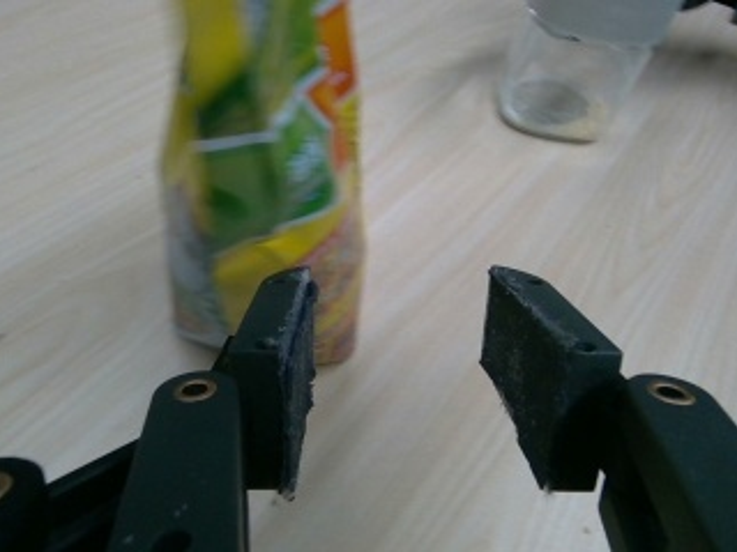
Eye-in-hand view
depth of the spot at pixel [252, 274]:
14.3 cm
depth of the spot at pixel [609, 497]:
7.3 cm
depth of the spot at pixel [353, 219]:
15.9 cm
